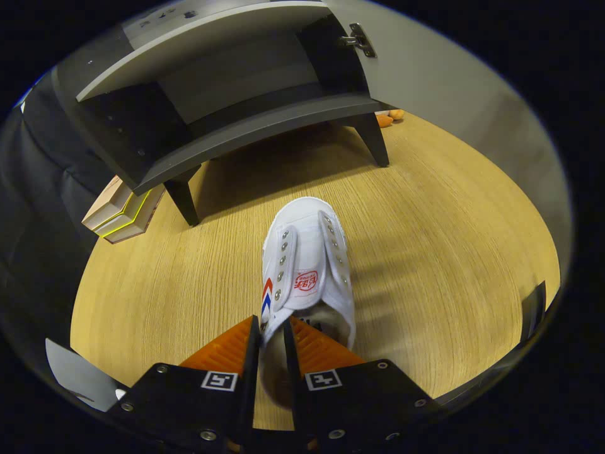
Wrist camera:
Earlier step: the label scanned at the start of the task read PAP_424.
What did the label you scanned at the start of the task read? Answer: PAP_424
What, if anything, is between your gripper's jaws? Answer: A white canvas shoe
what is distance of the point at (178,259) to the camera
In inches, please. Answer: 10.3 in
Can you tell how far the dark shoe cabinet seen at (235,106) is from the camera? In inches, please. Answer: 13.9 in
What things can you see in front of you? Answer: White shoe, dark cabinet, box-like object with yellow band, wooden surface, small orange object
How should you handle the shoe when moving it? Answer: Grip it firmly but gently by the heel, and keep it level so it doesn't twist or get crushed.
